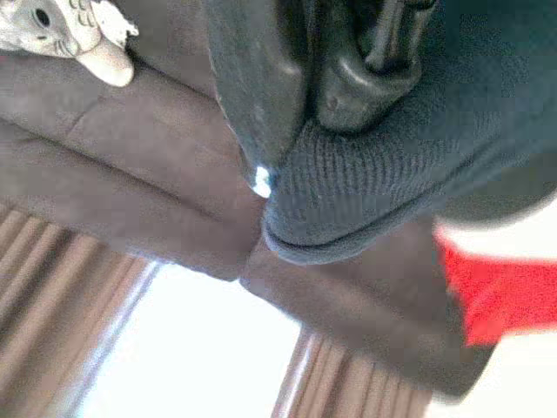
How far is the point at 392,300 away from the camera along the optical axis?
2.980 feet

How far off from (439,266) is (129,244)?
802 mm

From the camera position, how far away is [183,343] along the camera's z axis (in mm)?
1050

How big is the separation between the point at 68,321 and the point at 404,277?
3.044 feet

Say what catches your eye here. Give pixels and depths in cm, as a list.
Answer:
- knitted cloth (383, 166): 6.4 cm

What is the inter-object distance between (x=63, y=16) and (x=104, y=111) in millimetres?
216

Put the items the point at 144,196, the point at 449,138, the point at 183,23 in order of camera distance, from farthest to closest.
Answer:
the point at 144,196 > the point at 183,23 > the point at 449,138

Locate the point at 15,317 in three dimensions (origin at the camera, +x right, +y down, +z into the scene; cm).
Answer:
(-70.8, 28.0, 90.9)

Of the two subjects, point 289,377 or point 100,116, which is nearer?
point 100,116

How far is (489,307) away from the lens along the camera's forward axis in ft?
2.639

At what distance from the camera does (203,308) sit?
1100 millimetres

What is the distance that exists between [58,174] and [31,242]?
266mm

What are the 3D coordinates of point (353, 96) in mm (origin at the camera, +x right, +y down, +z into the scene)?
(13, -20, 59)

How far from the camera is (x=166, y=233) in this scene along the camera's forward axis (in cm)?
86.3

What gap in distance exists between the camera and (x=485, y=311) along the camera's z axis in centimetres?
81.2

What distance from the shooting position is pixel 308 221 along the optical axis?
75 millimetres

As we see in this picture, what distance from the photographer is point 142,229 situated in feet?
2.818

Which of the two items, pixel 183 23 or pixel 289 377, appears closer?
pixel 183 23
